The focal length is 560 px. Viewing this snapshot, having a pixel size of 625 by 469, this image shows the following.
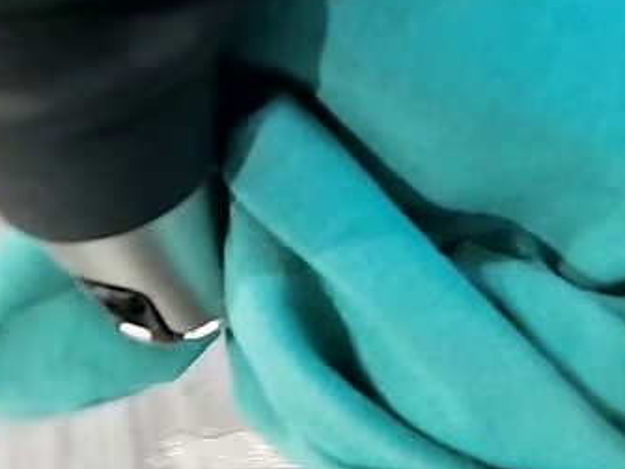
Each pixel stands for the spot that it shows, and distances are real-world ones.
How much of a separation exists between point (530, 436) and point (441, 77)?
0.05m

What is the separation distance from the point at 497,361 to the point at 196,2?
5.9 cm

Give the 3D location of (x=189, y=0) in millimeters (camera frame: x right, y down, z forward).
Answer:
(-14, -26, 62)

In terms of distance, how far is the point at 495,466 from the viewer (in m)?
0.08

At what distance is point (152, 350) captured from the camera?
0.367 feet

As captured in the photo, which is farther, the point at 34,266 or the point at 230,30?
the point at 34,266

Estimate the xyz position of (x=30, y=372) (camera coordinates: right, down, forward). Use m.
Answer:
(-0.052, 0.025, 0.112)

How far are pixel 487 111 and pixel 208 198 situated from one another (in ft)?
0.14

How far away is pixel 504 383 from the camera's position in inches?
2.96

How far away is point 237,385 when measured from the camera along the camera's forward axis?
100mm

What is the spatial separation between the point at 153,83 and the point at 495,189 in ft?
0.15

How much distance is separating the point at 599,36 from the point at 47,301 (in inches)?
4.08

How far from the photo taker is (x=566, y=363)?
0.08 meters

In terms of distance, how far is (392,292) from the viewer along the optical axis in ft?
0.25

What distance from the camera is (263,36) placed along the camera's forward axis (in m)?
0.07

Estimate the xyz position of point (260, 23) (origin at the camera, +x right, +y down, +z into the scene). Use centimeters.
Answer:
(-0.7, -2.9, 7.5)

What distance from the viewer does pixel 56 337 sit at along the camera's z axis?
113mm

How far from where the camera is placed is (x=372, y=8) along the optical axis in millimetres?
70

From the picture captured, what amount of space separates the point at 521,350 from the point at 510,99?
3.3cm

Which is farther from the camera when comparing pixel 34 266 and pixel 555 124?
pixel 34 266
